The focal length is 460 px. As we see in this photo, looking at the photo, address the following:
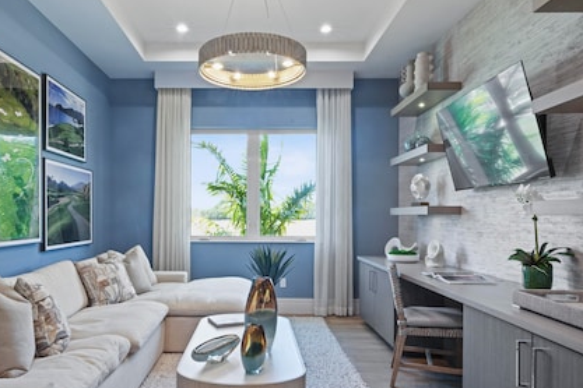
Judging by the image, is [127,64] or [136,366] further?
[127,64]

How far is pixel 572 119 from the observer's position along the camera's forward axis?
9.00ft

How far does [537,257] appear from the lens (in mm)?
2535

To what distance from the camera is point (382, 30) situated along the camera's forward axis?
4.52 m

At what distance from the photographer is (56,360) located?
7.17 feet

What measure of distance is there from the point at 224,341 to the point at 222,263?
3243mm

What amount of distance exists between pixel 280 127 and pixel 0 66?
3.22 meters

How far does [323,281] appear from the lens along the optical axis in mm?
5415

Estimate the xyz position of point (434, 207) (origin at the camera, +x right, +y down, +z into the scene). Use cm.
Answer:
(124, 12, 418)

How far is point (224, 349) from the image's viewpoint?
7.46 ft

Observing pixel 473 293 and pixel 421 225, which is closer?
pixel 473 293

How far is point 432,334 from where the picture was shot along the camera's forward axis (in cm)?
312

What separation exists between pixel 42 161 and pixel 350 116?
3.43 m

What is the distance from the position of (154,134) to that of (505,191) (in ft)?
12.7

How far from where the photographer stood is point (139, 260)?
4412 mm

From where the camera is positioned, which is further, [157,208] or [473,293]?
[157,208]

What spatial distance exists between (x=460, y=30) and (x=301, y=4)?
1.40 m

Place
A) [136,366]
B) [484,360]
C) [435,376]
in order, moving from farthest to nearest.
1. [435,376]
2. [136,366]
3. [484,360]

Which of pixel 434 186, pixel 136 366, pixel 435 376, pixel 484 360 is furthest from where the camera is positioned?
pixel 434 186

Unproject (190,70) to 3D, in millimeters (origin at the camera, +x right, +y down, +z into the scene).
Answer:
(-1178, -1429, 5321)

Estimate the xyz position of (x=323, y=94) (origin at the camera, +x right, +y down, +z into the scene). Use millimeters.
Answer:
(364, -1176, 5569)

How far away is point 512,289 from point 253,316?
1654 millimetres

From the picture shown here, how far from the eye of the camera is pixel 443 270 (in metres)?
4.05
